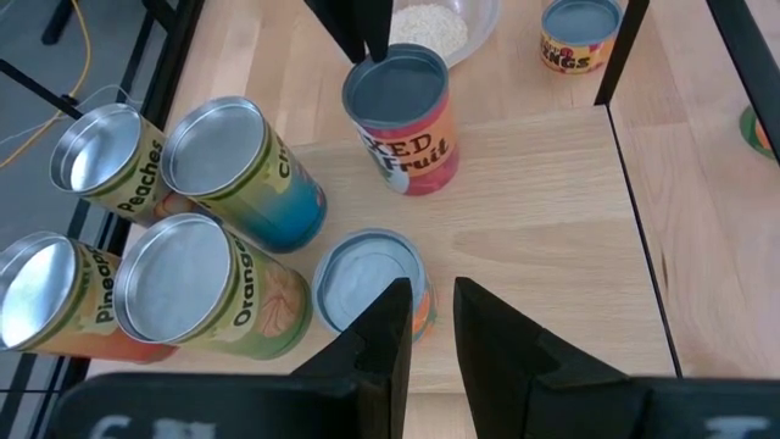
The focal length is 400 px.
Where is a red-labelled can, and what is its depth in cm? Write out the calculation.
Location: (402, 116)
Opposite edges: (364, 143), (448, 99)
Apparent span = √((448 − 364)² + (143 − 99)²) = 95 px
Actual span ≈ 5.8 cm
Depth = focal length × actual span / apparent span = 400 × 5.8 / 95 = 24.4 cm
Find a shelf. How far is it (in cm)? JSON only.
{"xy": [535, 232], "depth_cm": 26.5}
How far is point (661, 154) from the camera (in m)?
0.311
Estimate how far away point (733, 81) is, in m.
0.320
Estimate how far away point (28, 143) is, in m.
2.078
